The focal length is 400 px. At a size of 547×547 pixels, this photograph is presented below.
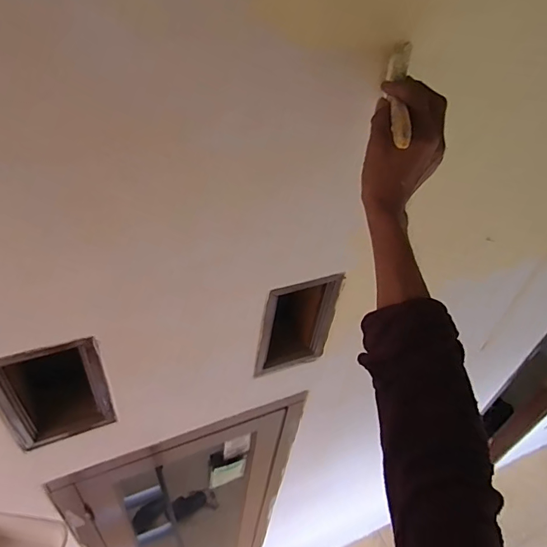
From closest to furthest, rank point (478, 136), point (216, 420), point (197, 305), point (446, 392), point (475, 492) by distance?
1. point (475, 492)
2. point (446, 392)
3. point (197, 305)
4. point (216, 420)
5. point (478, 136)

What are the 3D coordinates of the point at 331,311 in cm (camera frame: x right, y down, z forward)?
(11.0, 7.5, 81.0)

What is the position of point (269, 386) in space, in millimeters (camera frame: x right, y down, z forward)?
(-12, 246, 886)

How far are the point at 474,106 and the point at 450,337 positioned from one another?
83.7 centimetres

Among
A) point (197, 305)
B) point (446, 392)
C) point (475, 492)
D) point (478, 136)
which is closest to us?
point (475, 492)

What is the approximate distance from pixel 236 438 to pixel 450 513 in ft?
2.551

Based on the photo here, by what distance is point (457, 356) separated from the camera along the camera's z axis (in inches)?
15.08

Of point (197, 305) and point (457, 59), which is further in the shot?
point (457, 59)

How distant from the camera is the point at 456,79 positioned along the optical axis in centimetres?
102.4

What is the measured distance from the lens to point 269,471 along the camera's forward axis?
1270 millimetres

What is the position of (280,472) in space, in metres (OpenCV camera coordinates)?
(0.015, 0.621, 1.281)

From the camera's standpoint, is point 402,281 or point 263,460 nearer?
point 402,281

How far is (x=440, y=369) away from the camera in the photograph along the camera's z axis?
0.364m

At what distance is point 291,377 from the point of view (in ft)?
2.945

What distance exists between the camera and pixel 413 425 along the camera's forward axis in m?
0.347

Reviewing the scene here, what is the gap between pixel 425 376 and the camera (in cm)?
35.8

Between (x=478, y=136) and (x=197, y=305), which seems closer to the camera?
(x=197, y=305)

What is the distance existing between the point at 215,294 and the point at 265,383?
0.326 meters

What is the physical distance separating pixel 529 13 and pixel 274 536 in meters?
2.667

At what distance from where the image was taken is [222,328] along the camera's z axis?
0.688 m

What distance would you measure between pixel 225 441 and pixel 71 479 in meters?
0.357

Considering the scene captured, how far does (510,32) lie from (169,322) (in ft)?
3.200

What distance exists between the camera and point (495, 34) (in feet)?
3.124
